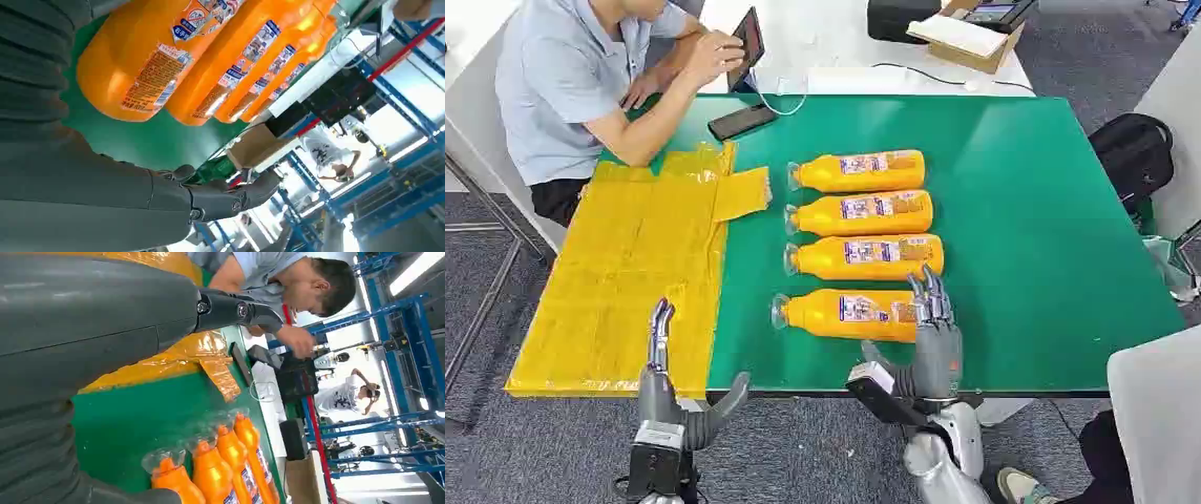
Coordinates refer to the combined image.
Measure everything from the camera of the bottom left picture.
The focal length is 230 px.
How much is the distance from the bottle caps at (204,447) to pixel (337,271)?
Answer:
70.9 cm
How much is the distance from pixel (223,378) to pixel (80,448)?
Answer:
35.4 cm
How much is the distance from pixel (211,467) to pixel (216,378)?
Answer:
20.7 cm
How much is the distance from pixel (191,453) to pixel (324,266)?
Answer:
72.5 cm
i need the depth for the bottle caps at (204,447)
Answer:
40.9 cm
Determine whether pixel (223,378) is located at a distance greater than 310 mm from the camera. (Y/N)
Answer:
Y
